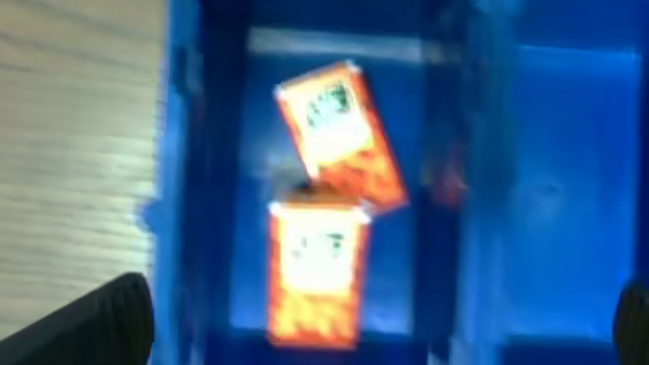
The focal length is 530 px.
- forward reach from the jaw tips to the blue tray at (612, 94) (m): 0.159
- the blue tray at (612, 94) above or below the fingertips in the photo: above
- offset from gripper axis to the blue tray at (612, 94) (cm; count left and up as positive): -10.1, -2.4
